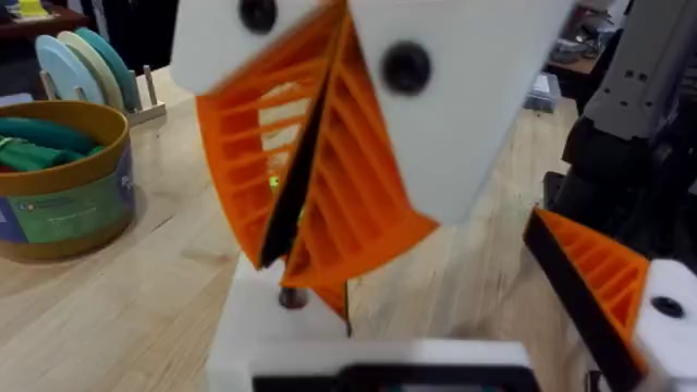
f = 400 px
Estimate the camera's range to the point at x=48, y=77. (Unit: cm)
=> 51.1
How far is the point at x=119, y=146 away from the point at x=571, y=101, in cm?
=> 86.3
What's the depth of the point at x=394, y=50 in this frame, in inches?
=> 3.7
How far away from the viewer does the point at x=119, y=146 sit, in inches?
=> 13.4
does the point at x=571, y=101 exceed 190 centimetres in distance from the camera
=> Nope
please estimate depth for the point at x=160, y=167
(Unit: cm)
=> 49.0
